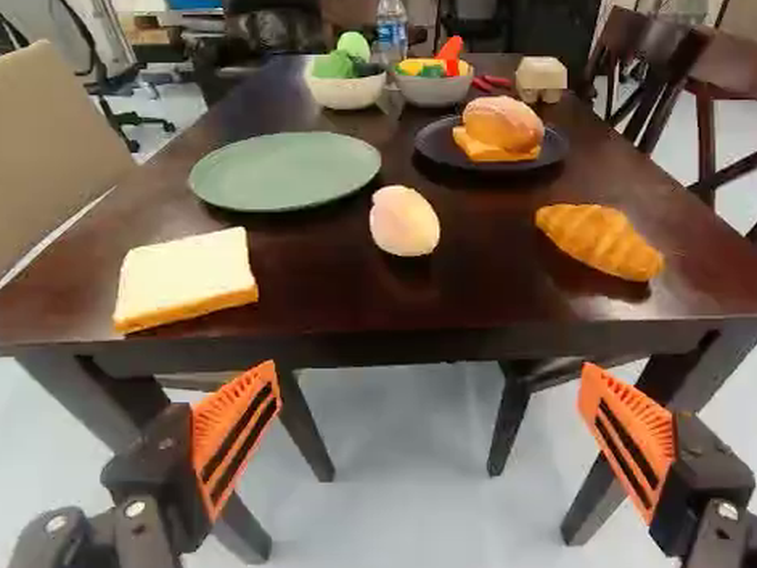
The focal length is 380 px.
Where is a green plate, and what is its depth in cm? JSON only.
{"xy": [282, 171], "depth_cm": 54.2}
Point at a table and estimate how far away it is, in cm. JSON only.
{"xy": [487, 288], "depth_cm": 36.3}
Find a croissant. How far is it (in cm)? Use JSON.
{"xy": [601, 242], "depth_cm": 36.8}
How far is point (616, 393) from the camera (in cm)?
15.1
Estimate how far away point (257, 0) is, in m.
2.534
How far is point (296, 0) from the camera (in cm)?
255.1
